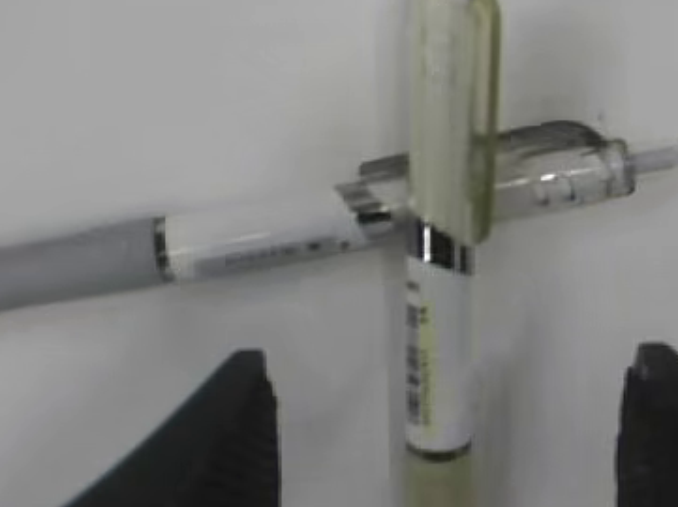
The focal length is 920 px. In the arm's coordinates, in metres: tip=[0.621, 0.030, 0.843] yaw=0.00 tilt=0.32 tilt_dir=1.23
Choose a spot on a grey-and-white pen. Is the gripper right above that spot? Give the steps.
Grey-and-white pen: at (134, 254)
Where the gripper would land: (418, 306)
Offset right in the picture ≈ -0.048 m
Offset up in the picture ≈ 0.008 m
Picture right, in the arm's axes = (cos(yaw), sin(yaw)) = (cos(0.00), sin(0.00)) = (1.000, 0.000)
Picture up, in the arm's axes = (-sin(yaw), cos(yaw)) = (0.000, 1.000)
Move = offset right · picture right + offset up · picture up = -0.048 · (1.000, 0.000) + 0.008 · (0.000, 1.000) = (-0.048, 0.008) m
Goal = tip + move = (0.621, 0.030) + (-0.048, 0.008) = (0.573, 0.038) m
Distance to move = √((-0.048)² + 0.008²) = 0.049 m
Lined up (within 0.02 m)? 0.049 ≥ 0.02, so no
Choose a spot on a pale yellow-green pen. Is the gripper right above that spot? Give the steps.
Pale yellow-green pen: at (451, 68)
Where the gripper would land: (418, 306)
Offset right in the picture ≈ 0.005 m
Offset up in the picture ≈ 0.039 m
Picture right, in the arm's axes = (cos(yaw), sin(yaw)) = (cos(0.00), sin(0.00)) = (1.000, 0.000)
Picture up, in the arm's axes = (-sin(yaw), cos(yaw)) = (0.000, 1.000)
Move = offset right · picture right + offset up · picture up = 0.005 · (1.000, 0.000) + 0.039 · (0.000, 1.000) = (0.005, 0.039) m
Goal = tip + move = (0.621, 0.030) + (0.005, 0.039) = (0.626, 0.069) m
Distance to move = √(0.005² + 0.039²) = 0.039 m
Lined up (within 0.02 m)? 0.039 ≥ 0.02, so no
